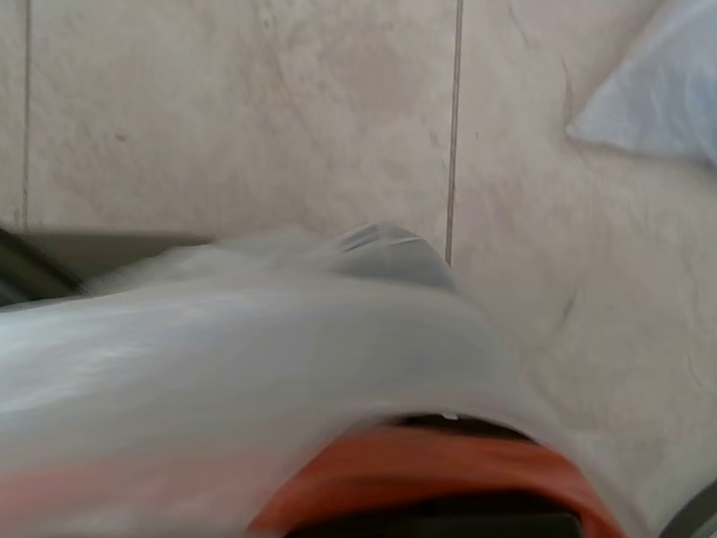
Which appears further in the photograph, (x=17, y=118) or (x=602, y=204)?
(x=17, y=118)

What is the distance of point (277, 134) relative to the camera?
0.373 metres

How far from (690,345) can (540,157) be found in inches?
5.52

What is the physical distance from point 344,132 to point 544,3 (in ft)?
0.469

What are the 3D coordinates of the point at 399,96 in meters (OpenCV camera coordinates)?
(0.026, -0.109, 0.359)

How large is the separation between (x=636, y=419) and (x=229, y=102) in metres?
0.324

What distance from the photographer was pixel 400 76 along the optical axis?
1.177ft

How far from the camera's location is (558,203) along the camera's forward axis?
346 millimetres

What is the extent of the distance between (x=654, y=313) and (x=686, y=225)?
0.054m

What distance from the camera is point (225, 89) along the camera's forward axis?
1.239 feet

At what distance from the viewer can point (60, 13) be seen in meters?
0.396

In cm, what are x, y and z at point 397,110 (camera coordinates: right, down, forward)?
(2.4, -10.0, 36.0)

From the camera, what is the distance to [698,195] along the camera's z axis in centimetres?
33.3

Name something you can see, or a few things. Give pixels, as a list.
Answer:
- bag (127, 370)

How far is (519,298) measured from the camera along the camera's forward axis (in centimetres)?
35.1

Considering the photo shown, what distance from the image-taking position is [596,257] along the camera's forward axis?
1.125ft
